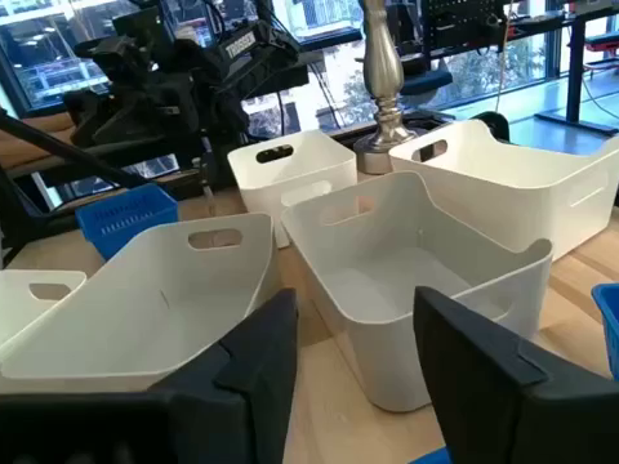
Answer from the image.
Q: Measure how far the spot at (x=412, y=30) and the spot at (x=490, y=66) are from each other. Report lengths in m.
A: about 1.29 metres
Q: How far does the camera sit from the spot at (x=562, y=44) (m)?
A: about 3.47 metres
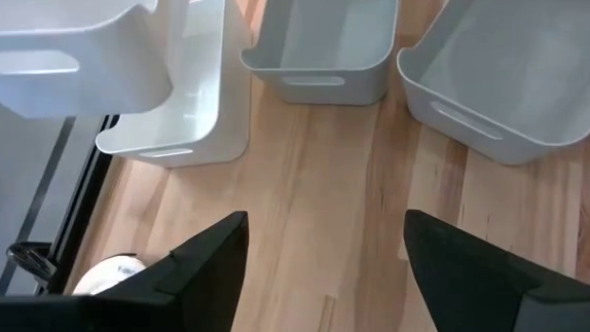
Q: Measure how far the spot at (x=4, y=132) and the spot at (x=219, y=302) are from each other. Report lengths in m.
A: about 2.41 metres
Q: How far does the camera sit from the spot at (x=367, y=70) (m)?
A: about 0.27 metres
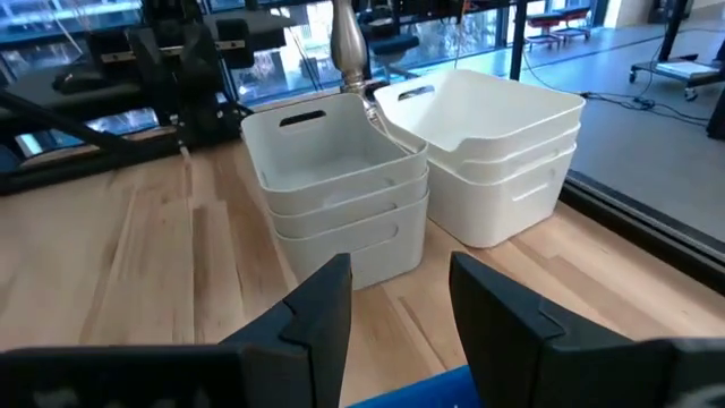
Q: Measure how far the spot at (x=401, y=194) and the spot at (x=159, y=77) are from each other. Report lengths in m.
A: about 0.37 metres
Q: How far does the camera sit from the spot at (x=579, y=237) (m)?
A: about 0.37 metres
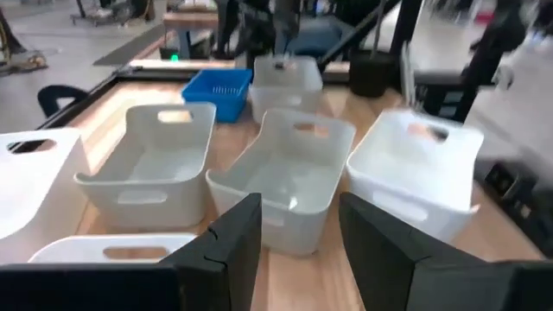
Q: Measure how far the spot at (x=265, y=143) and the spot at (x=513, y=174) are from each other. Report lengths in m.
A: about 0.34 metres
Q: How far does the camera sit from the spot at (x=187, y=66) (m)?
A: about 0.82 metres
